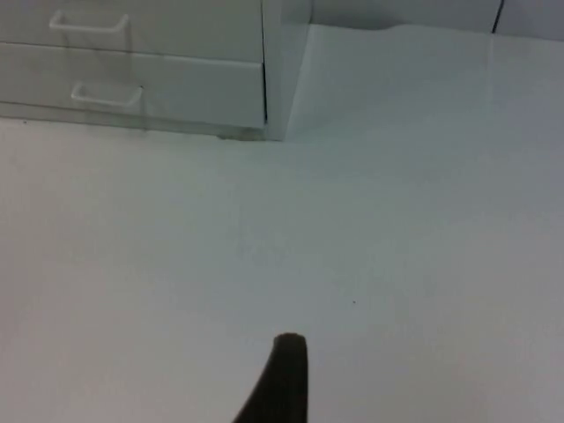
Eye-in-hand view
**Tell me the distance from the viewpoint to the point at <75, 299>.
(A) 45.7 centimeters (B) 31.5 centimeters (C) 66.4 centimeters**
(A)

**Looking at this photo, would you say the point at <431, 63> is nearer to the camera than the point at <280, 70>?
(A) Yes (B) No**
(B)

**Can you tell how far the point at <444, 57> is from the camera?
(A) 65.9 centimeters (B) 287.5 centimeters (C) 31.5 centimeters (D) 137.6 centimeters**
(A)

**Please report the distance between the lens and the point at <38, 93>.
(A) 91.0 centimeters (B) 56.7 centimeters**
(B)

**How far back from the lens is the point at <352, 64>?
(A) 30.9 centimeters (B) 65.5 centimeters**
(B)

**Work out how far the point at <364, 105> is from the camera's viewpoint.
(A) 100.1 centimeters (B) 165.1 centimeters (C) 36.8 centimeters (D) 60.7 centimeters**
(D)

